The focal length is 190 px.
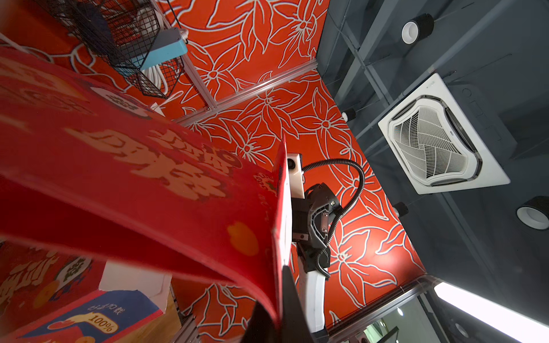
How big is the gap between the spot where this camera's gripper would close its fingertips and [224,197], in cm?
5.2

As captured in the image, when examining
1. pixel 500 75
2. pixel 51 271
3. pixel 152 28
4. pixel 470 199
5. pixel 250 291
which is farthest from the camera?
pixel 470 199

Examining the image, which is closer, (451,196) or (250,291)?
(250,291)

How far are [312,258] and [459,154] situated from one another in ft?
6.438

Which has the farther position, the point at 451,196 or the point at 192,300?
the point at 451,196

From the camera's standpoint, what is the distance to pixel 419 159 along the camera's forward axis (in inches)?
80.51

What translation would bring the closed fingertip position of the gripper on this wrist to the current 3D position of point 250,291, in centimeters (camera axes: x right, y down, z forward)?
(-1.0, -0.9, -2.8)

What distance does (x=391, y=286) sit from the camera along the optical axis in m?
0.774

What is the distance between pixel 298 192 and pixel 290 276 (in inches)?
10.60

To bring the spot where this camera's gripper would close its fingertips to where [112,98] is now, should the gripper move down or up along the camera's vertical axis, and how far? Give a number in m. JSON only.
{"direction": "up", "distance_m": 0.115}

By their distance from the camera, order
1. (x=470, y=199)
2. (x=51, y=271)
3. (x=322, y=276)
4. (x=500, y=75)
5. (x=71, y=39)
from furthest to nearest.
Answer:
(x=470, y=199)
(x=500, y=75)
(x=71, y=39)
(x=322, y=276)
(x=51, y=271)

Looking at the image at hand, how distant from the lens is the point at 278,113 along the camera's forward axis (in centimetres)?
93.8

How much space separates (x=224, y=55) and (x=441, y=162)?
6.843ft

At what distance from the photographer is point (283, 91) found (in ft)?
3.158

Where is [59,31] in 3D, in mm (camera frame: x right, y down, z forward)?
(-502, -290, 441)

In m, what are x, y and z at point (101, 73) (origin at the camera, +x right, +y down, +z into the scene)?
(-0.523, -0.255, 0.568)

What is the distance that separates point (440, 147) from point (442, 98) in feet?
1.340

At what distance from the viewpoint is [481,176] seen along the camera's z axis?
1533 millimetres

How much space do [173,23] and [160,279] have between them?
590 millimetres

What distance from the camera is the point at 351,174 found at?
865mm

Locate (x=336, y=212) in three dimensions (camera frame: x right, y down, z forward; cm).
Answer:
(11.7, 8.8, 38.5)

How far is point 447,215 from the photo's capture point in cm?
247.9

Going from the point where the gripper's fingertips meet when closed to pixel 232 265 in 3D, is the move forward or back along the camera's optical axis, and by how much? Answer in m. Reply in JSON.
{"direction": "back", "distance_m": 0.024}

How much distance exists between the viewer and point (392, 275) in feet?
2.566

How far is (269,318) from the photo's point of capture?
0.198 ft

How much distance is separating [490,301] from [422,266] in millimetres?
267
